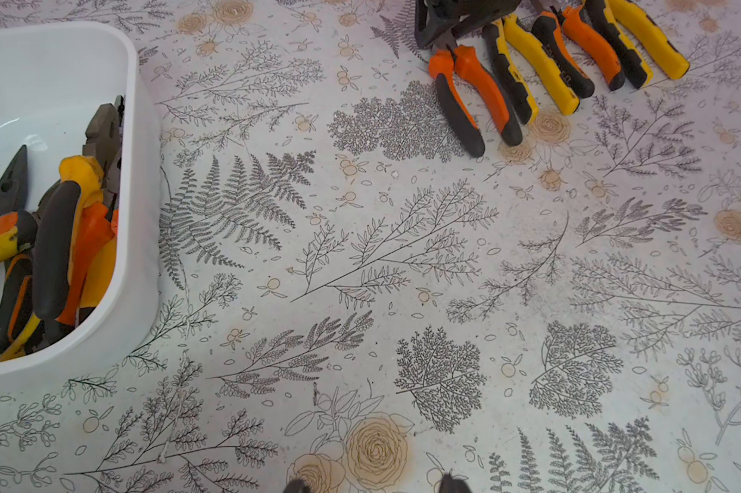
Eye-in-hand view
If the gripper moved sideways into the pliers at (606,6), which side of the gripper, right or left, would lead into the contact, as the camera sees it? right
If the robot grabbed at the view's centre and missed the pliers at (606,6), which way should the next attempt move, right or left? right
